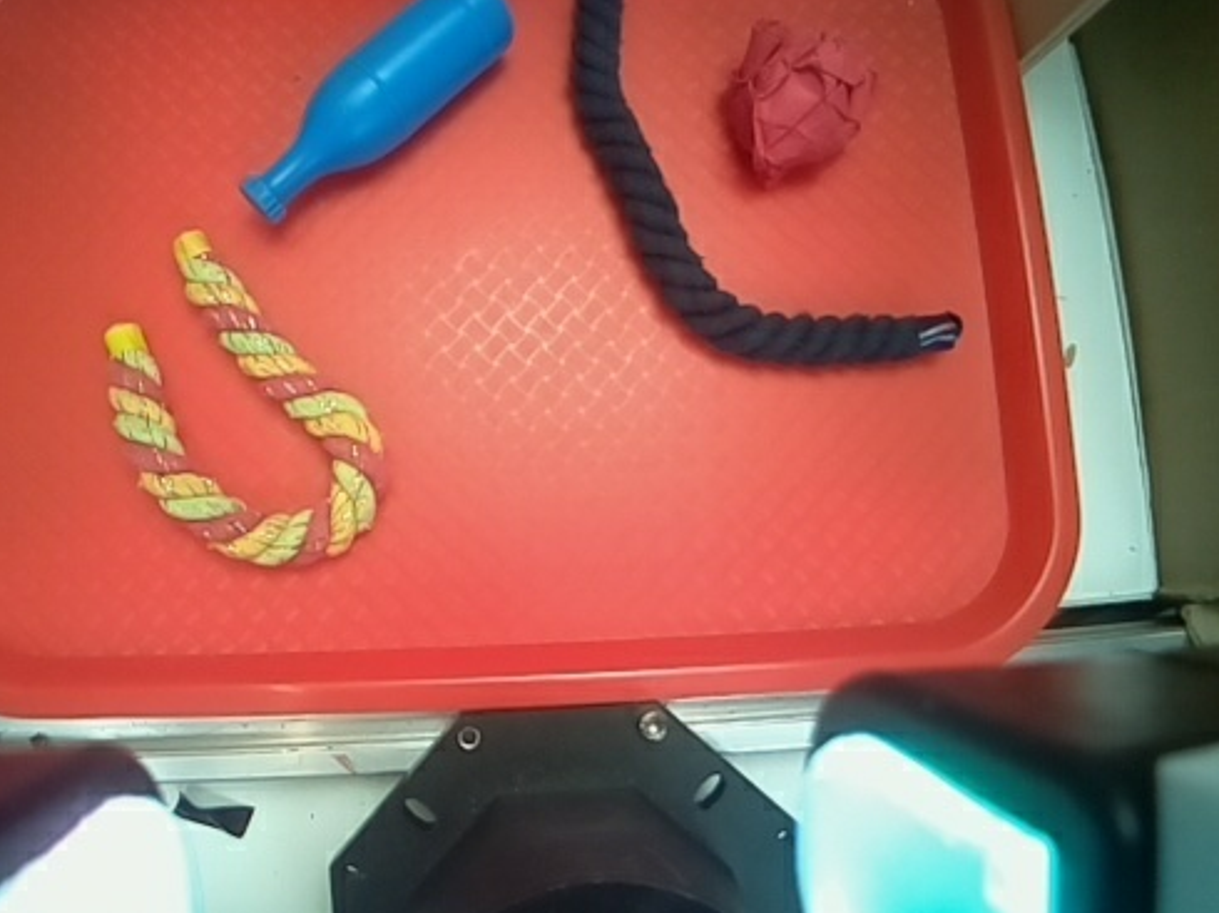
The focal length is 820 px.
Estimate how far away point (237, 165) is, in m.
0.30
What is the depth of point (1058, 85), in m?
0.32
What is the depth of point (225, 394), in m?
0.29
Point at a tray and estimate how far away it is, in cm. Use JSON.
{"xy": [498, 605], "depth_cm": 28.5}
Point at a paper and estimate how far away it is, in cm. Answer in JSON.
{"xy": [794, 100], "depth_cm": 28.4}
